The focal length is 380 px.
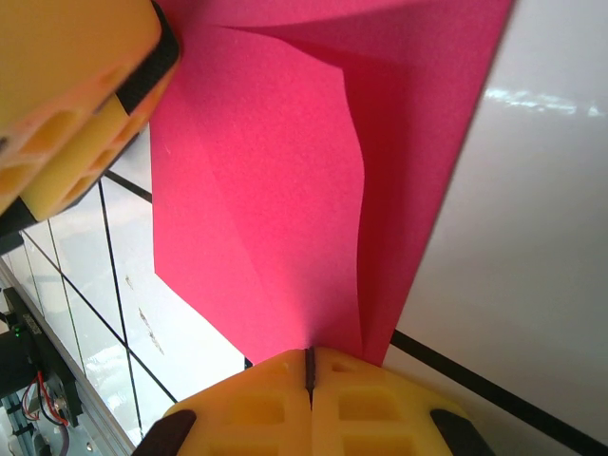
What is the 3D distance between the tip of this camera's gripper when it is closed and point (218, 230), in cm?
4.6

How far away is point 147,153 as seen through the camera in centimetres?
12.4

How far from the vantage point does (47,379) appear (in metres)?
0.39

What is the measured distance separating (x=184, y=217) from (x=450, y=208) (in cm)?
8.5

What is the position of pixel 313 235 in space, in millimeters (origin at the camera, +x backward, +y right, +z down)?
(-83, 2, 1)

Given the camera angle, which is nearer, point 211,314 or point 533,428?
point 533,428

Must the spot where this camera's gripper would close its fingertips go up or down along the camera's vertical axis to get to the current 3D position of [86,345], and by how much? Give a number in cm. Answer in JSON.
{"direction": "down", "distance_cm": 4.8}

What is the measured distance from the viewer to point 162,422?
61mm

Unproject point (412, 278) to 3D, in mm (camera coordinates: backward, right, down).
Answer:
(-69, 20, 9)

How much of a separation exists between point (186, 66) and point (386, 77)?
0.189ft

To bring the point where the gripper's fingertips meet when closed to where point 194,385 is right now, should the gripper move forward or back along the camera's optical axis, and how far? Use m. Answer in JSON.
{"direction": "forward", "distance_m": 0.061}

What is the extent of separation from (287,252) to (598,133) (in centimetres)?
6.3

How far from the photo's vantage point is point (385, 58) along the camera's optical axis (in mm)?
61

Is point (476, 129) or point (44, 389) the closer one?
point (476, 129)

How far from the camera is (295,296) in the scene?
0.306ft

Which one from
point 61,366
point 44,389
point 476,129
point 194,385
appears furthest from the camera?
point 44,389

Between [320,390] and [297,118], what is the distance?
53 millimetres

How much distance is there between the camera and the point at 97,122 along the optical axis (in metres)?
0.08

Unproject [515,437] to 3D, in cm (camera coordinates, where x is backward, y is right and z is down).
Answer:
(-6.4, 3.7, 3.6)

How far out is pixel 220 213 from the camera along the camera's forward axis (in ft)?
0.34

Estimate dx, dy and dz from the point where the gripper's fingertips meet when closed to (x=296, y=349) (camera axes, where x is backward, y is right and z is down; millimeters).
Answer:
(-5, -4, -4)

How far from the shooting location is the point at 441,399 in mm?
66

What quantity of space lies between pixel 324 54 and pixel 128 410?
10.01 inches

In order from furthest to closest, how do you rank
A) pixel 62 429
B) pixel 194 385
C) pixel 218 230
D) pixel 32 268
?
pixel 62 429, pixel 32 268, pixel 194 385, pixel 218 230

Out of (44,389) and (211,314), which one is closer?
(211,314)

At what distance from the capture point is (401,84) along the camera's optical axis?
6.0cm

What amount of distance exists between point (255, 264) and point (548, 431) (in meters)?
0.07
